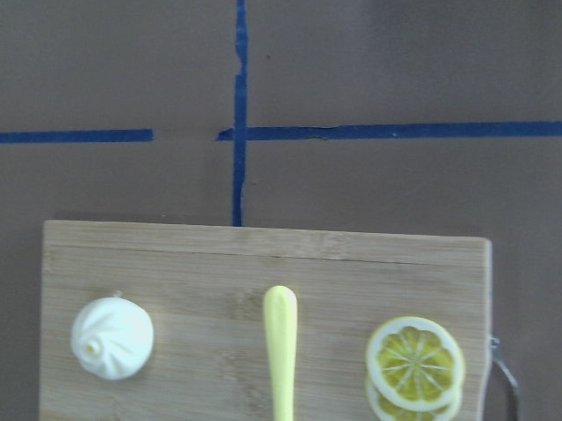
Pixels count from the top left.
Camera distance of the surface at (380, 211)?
Approx. 29 centimeters

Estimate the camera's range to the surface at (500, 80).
Approx. 27 centimeters

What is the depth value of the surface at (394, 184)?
Approx. 29 centimeters

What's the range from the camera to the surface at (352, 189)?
Approx. 29 centimeters

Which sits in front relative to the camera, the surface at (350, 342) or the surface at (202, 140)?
The surface at (350, 342)

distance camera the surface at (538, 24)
Approx. 27 centimeters

